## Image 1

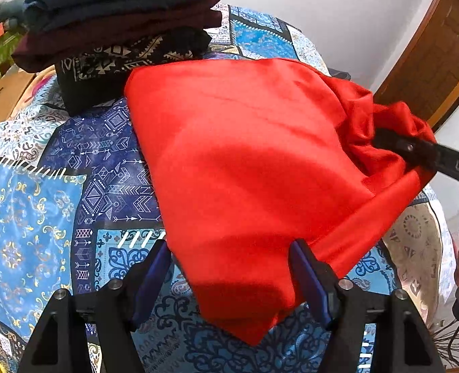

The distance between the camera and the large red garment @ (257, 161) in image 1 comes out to 11 centimetres.
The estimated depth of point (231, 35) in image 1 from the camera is 44 centimetres.
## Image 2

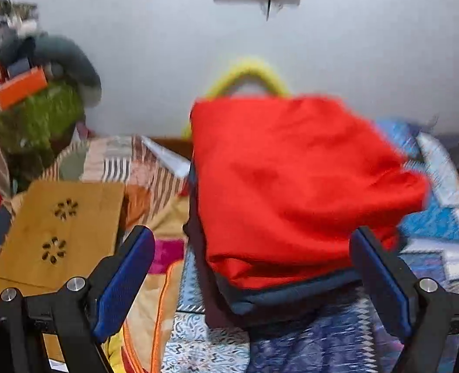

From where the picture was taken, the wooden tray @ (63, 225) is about 58 centimetres away.
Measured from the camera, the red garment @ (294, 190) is 24 centimetres away.
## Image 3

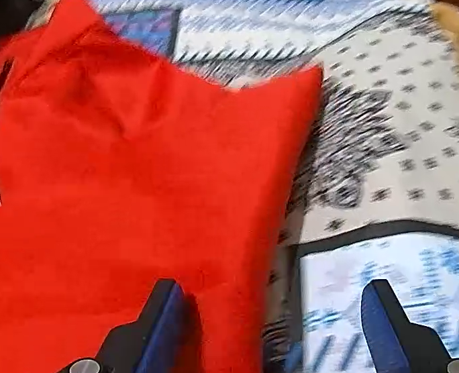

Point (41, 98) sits 28 centimetres from the camera.
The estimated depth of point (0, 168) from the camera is 27 centimetres.
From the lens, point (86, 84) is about 30 centimetres away.
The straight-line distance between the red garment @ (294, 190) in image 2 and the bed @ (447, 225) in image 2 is 54 centimetres.
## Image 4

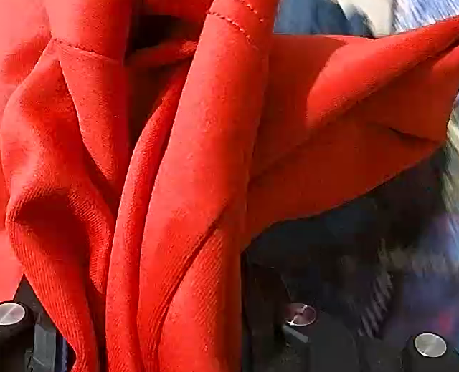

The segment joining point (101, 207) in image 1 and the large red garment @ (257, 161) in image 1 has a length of 14 centimetres.
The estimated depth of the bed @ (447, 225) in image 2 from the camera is 49 centimetres.
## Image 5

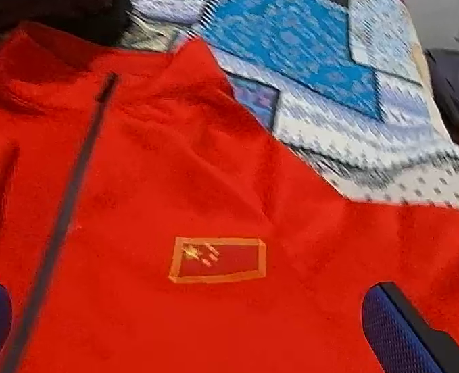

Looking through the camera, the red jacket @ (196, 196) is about 30 centimetres away.
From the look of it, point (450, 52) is 131 centimetres from the camera.
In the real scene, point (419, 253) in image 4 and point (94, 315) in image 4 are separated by 32 centimetres, point to point.
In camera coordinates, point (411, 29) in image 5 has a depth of 65 centimetres.
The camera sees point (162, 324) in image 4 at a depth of 7 centimetres.
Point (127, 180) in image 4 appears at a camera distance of 8 centimetres.
